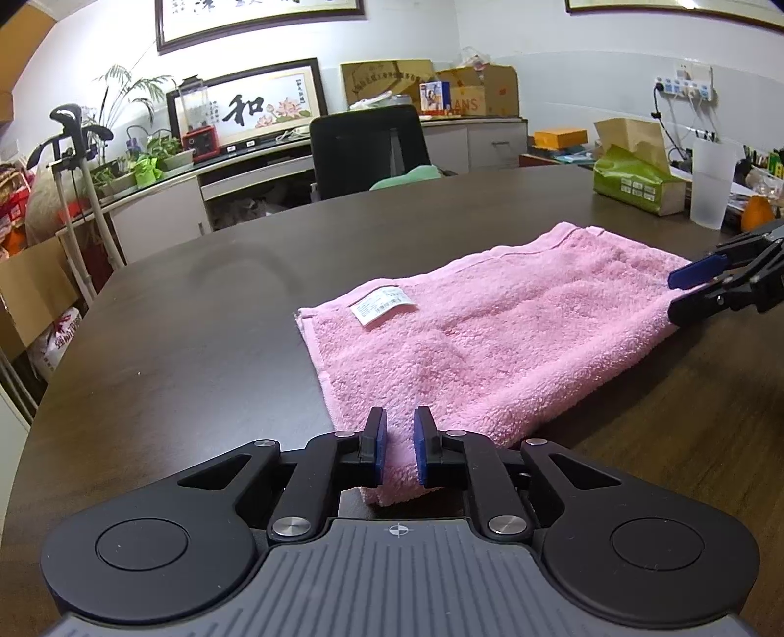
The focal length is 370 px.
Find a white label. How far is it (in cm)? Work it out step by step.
Location: (383, 305)
Edges: (354, 314), (404, 293)
Span in pixels = sqrt((404 - 354)**2 + (314 - 293)**2) = 54 px
Actual span ~ 3.9 cm
Distance = focal length * actual span / span in pixels = 370 * 3.9 / 54 = 26.7 cm
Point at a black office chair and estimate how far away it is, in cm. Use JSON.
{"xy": [368, 147], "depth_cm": 132.0}
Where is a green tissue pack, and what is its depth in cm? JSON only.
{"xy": [637, 182], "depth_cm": 44.8}
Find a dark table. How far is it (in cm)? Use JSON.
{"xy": [196, 353], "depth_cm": 25.3}
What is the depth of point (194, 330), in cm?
28.2
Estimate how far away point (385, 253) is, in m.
0.37
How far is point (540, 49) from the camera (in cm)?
139.2
